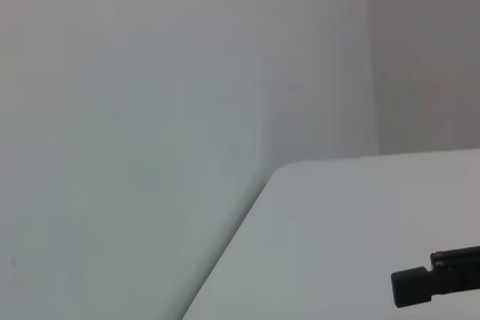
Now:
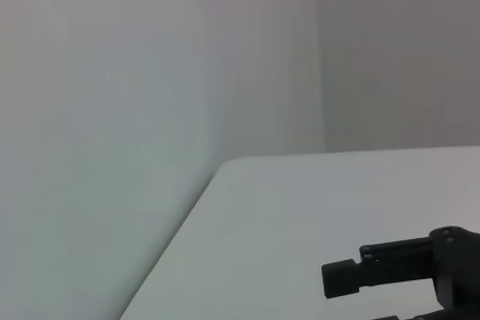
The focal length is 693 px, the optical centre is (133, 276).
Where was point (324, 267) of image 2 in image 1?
[393, 275]
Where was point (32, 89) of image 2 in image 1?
[91, 98]
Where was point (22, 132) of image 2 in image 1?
[81, 141]
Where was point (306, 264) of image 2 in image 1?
[366, 272]
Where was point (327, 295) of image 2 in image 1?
[397, 304]
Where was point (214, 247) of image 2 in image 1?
[270, 255]
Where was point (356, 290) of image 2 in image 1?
[428, 299]
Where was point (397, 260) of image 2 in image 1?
[471, 268]
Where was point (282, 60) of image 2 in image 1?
[334, 65]
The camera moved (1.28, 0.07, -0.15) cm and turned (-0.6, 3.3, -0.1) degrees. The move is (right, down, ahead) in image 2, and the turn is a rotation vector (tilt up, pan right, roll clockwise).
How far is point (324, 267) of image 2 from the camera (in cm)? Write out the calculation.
Same point in image 1: (393, 275)
Lens distortion: small
Corrected for the turn = (393, 275) rotated by (0.6, -3.3, 0.1) degrees = (348, 268)
Parallax in x = 348 - 324 = 24 px
Pixels from centre = 348 - 133 = 215 px
Depth = (focal length * move right - pixels from centre * move ahead) / parallax = (693 * 1.28 - 215 * (-0.15)) / 24 = (887.04 - (-32.25)) / 24 = 919.29 / 24 = 38.3 cm
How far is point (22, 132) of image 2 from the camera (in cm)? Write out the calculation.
Same point in image 1: (81, 141)
Lens distortion: small
Corrected for the turn = (81, 141) rotated by (0.6, -3.3, 0.1) degrees = (41, 132)
Parallax in x = 41 - 22 = 19 px
Pixels from centre = 41 - 133 = -92 px
Depth = (focal length * move right - pixels from centre * move ahead) / parallax = (693 * 1.28 - (-92) * (-0.15)) / 19 = (887.04 - 13.8) / 19 = 873.24 / 19 = 46.0 cm
